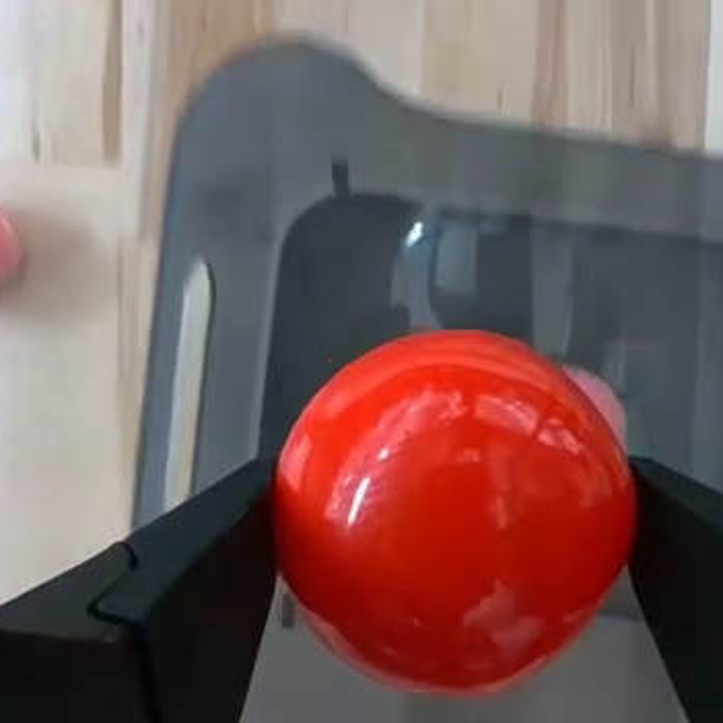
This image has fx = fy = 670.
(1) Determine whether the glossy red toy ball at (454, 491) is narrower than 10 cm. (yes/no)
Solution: Yes
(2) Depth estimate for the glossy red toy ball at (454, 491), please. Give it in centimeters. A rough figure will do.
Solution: 9 cm
